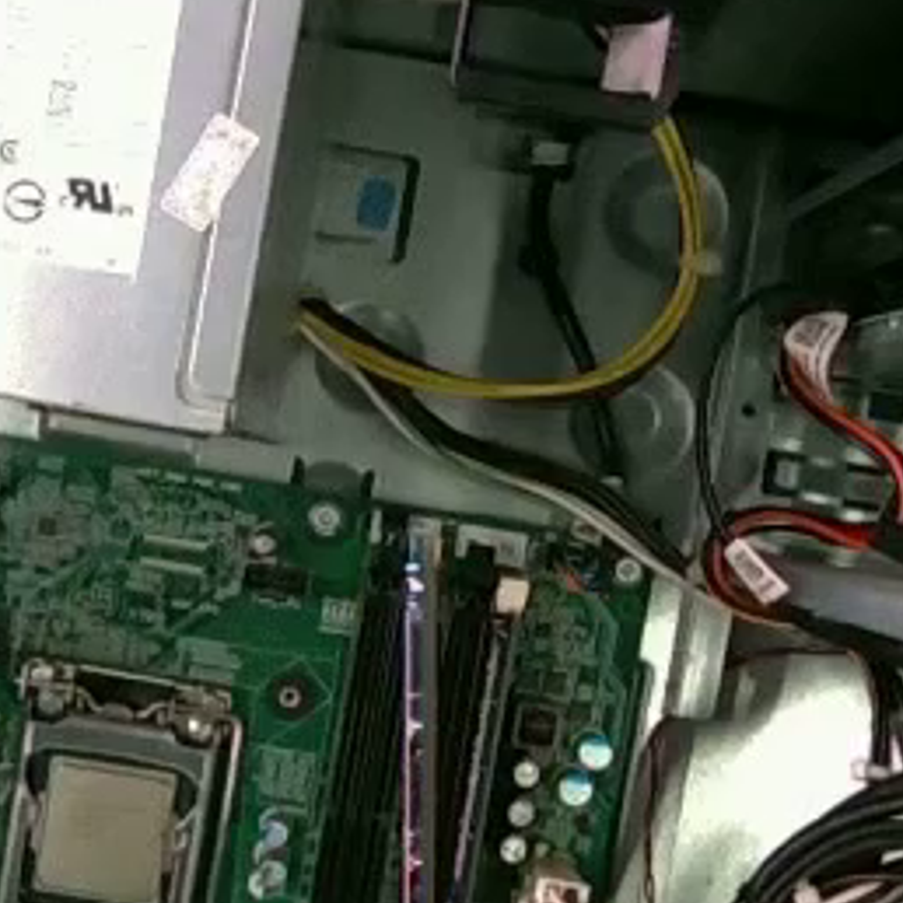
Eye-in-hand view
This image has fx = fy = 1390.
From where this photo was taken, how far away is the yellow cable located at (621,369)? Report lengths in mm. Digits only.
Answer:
294
